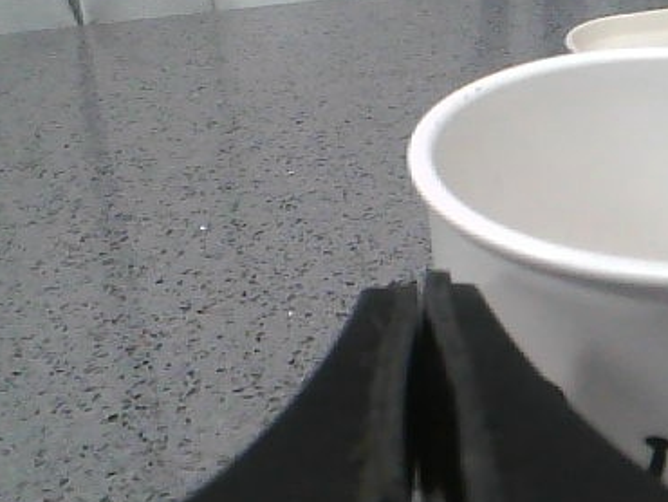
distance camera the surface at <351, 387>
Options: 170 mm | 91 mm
91 mm
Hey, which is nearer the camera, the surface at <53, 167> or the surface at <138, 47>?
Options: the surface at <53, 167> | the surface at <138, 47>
the surface at <53, 167>
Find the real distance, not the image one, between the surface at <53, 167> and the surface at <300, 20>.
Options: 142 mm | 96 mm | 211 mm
211 mm
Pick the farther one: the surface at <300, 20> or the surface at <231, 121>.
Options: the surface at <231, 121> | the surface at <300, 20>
the surface at <300, 20>
